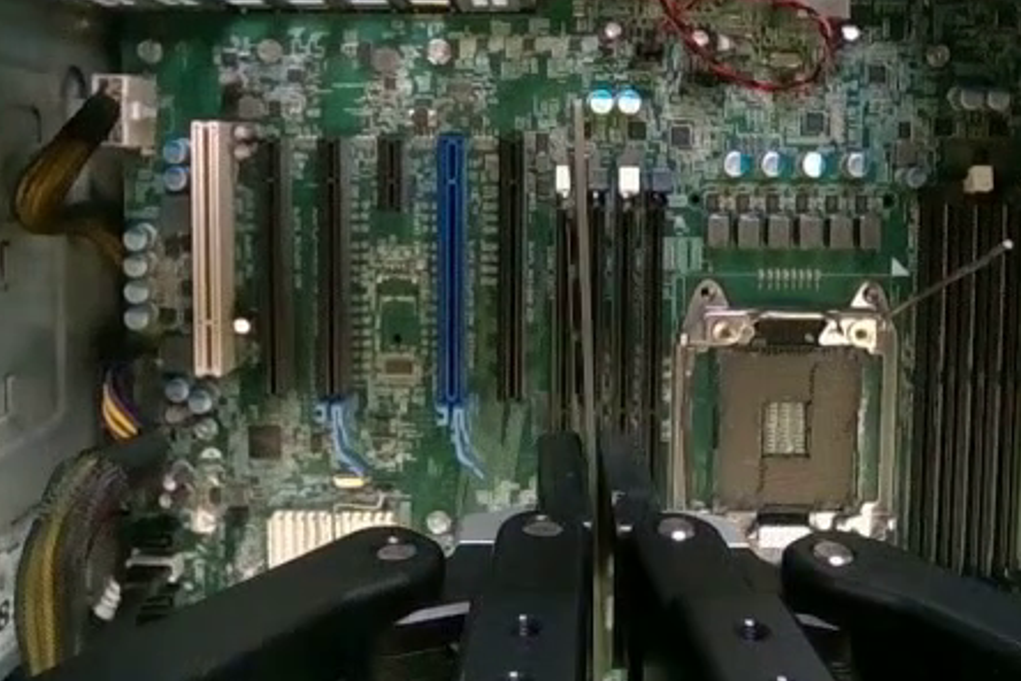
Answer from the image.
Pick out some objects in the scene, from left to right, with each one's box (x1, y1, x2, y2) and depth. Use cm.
black yellow cable bundle: [11, 92, 122, 267]; 24.8 cm
black yellow cable bundle: [16, 451, 131, 676]; 24.2 cm

